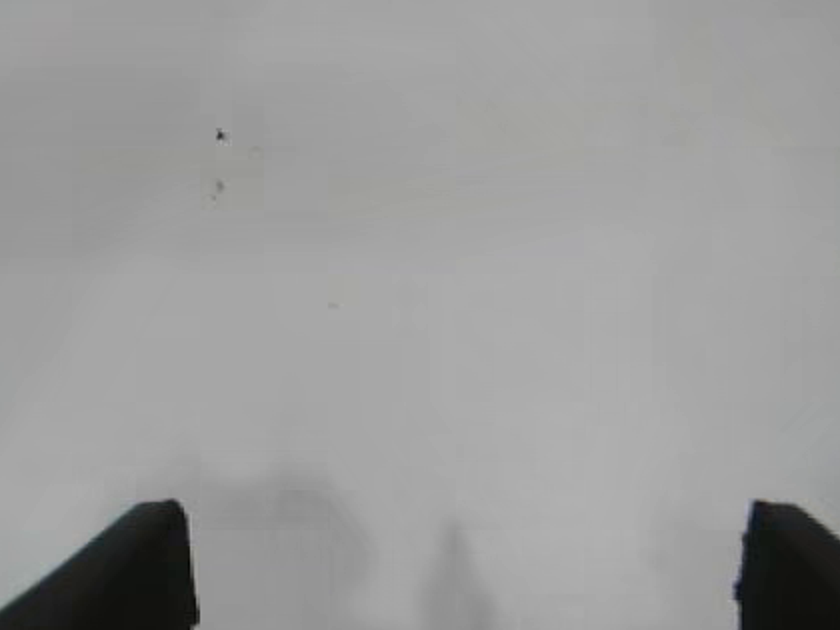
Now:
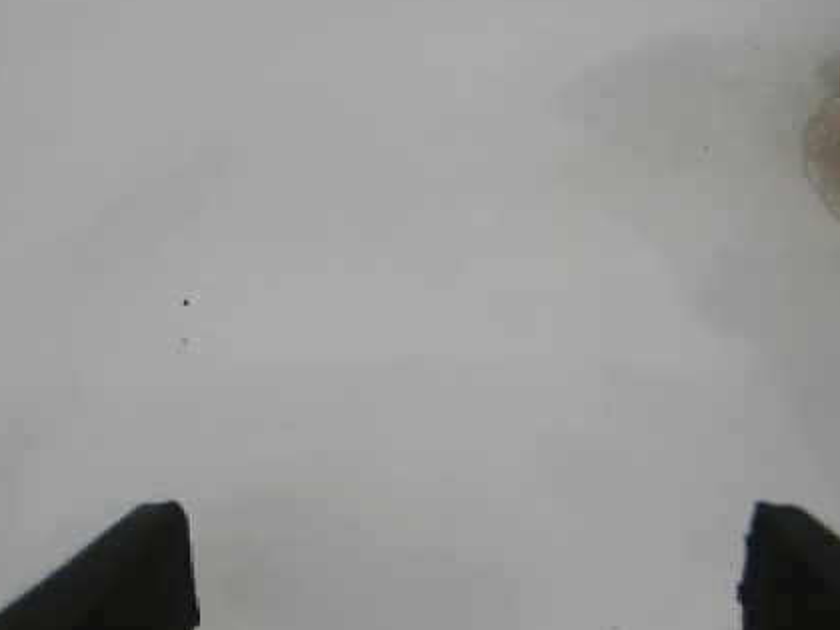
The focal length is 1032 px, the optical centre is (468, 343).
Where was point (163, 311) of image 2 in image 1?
[197, 143]
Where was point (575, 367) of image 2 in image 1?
[653, 263]
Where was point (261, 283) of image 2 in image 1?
[311, 116]
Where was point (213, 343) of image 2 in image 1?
[256, 190]
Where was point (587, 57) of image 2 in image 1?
out of view
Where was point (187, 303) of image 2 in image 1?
[222, 136]
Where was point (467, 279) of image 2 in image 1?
[546, 135]
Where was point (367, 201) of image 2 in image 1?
[438, 13]
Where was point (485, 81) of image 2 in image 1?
out of view
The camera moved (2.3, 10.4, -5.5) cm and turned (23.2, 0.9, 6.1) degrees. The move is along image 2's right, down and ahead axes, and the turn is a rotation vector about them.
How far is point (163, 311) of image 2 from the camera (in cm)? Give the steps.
Same point in image 1: (197, 143)
Lens distortion: small
Corrected for the turn = (197, 143) rotated by (-23.2, -0.9, -6.1) degrees = (179, 598)
Parallax in y = 598 - 311 = 287 px
Pixels from centre = 598 - 343 = 255 px
Depth = (focal length × move down - pixels from centre × move ahead) / parallax = (1032 × 10.4 - 255 × (-5.5)) / 287 = (10732.8 - (-1402.5)) / 287 = 12135.3 / 287 = 42.3 cm
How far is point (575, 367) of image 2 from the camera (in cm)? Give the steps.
Same point in image 1: (653, 263)
Lens distortion: small
Corrected for the turn = (653, 263) rotated by (-23.2, -0.9, -6.1) degrees = (658, 672)
Parallax in y = 672 - 367 = 305 px
Pixels from centre = 672 - 343 = 329 px
Depth = (focal length × move down - pixels from centre × move ahead) / parallax = (1032 × 10.4 - 329 × (-5.5)) / 305 = (10732.8 - (-1809.5)) / 305 = 12542.3 / 305 = 41.1 cm
